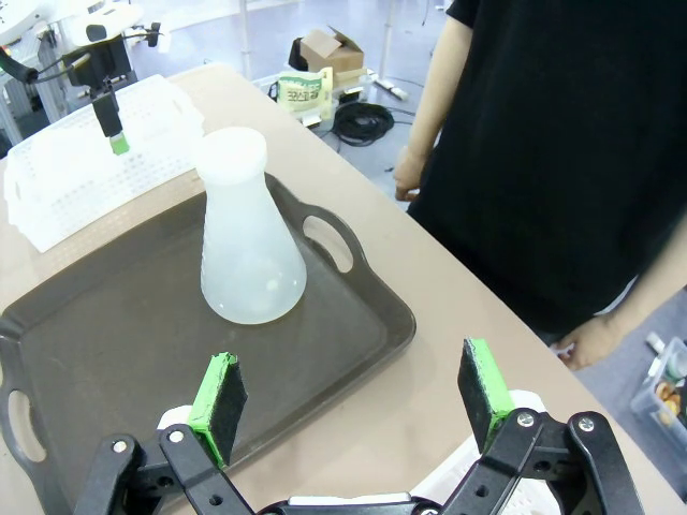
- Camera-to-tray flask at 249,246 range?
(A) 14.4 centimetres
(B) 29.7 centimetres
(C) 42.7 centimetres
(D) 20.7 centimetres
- (B) 29.7 centimetres
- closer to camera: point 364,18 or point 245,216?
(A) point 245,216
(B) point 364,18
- (A) point 245,216
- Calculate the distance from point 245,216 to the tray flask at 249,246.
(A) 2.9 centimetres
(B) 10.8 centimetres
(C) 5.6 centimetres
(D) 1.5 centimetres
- (A) 2.9 centimetres
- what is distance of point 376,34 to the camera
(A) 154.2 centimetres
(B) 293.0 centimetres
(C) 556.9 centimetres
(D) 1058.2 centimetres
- (B) 293.0 centimetres
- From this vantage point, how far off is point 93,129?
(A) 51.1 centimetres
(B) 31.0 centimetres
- (A) 51.1 centimetres
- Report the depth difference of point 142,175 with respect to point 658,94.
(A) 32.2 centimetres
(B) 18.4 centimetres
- (B) 18.4 centimetres
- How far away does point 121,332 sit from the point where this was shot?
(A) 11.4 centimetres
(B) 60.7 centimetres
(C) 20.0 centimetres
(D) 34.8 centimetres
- (D) 34.8 centimetres
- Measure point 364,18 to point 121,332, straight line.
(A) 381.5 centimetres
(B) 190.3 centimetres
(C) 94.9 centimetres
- (A) 381.5 centimetres
